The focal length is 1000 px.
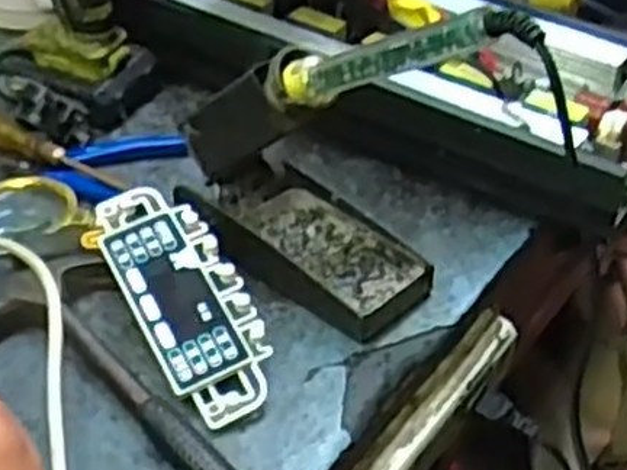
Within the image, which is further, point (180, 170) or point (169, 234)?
point (180, 170)

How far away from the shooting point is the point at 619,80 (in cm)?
73.9

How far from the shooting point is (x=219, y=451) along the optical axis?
1.710ft

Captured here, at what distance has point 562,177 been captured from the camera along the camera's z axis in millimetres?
638

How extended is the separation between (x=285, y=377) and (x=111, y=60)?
0.303 metres

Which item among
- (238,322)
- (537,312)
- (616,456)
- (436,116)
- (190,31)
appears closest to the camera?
(238,322)

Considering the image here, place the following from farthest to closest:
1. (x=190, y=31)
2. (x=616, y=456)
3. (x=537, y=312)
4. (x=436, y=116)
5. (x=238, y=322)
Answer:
(x=616, y=456) > (x=537, y=312) > (x=190, y=31) > (x=436, y=116) > (x=238, y=322)

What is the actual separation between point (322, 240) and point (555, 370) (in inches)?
33.03

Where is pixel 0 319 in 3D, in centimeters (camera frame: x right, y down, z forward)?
(-17.6, 4.8, 57.8)

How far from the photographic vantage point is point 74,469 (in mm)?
516

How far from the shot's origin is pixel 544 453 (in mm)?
1387

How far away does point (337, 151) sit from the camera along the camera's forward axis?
73.8 centimetres

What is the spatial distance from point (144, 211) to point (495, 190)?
9.33 inches

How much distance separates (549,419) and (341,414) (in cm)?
92.4

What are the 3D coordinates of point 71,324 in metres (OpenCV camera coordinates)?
(-0.133, 0.049, 0.564)

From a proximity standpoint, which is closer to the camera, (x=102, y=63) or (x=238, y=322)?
(x=238, y=322)

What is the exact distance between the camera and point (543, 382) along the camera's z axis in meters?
1.402

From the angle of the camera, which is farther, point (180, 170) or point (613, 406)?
point (613, 406)

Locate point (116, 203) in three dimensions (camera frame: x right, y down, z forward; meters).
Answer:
(-0.116, -0.018, 0.603)

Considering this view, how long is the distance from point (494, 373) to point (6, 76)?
421 millimetres

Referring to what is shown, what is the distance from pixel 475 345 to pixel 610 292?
0.850 meters

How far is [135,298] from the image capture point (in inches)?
22.40

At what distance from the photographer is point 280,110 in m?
0.568
